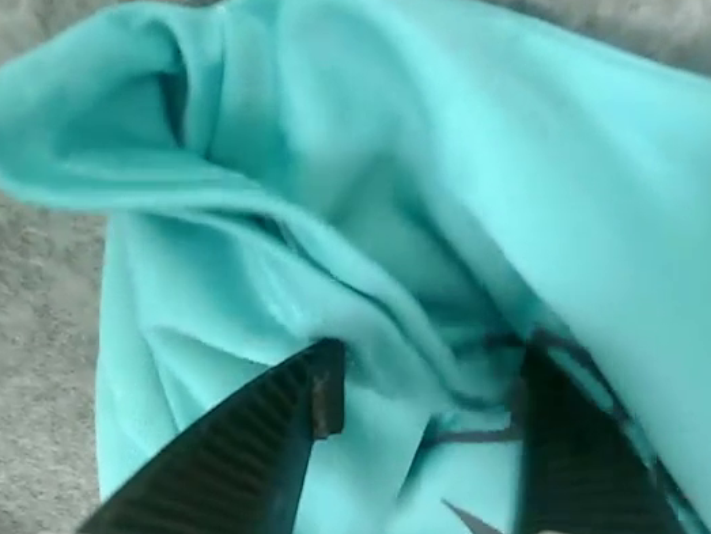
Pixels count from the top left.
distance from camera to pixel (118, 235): 0.127 m
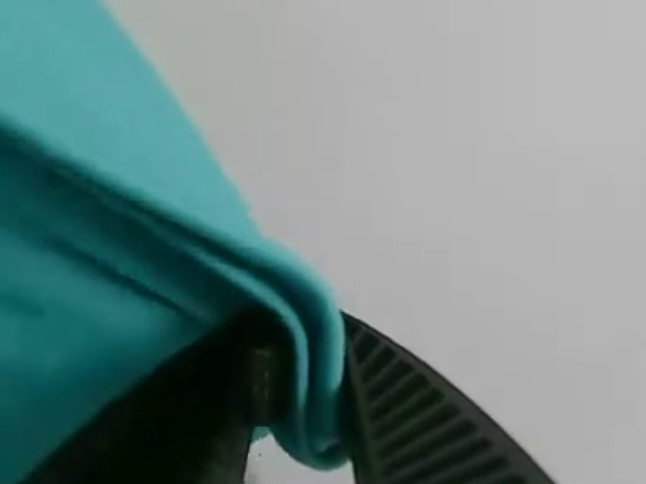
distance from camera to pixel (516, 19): 0.323 m
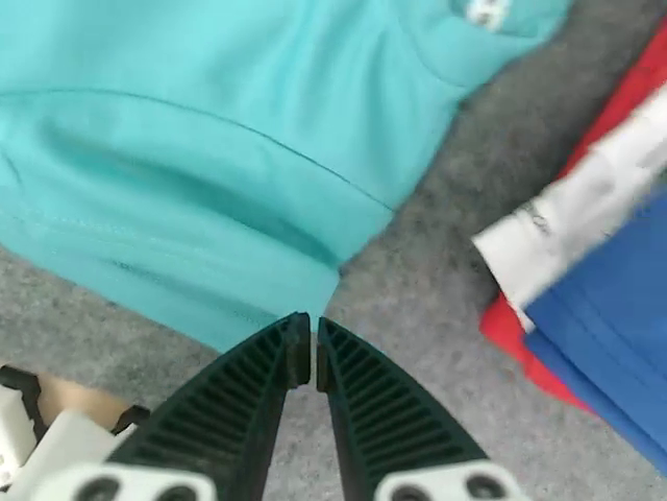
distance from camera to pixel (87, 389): 0.205 m
